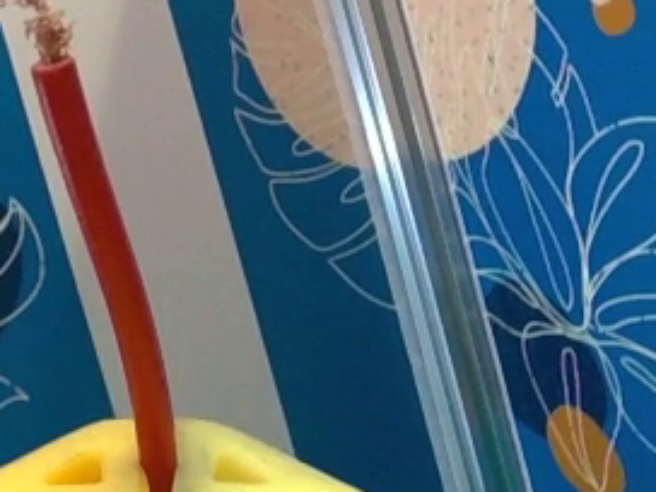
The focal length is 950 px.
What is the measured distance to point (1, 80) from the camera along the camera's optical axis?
542 mm

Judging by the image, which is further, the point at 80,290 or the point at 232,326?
the point at 232,326

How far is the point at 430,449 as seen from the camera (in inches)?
27.55

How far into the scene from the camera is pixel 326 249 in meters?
0.65

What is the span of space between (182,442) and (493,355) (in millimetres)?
600

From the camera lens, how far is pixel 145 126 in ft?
1.92

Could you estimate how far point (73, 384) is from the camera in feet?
1.89

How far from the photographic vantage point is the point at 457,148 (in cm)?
62.8

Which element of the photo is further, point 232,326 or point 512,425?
point 512,425

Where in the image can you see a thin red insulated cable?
[107, 256]

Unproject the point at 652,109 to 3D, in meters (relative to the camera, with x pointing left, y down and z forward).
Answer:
(-0.154, -0.067, 0.487)

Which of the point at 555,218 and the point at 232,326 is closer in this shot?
the point at 555,218

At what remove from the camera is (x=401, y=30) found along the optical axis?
62.6 centimetres

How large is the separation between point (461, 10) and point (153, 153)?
0.678ft

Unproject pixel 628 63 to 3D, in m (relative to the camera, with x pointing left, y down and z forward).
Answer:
(-0.144, -0.090, 0.488)

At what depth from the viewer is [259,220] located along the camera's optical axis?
0.63m

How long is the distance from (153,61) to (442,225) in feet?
0.72

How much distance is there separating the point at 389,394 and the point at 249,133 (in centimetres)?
20.5
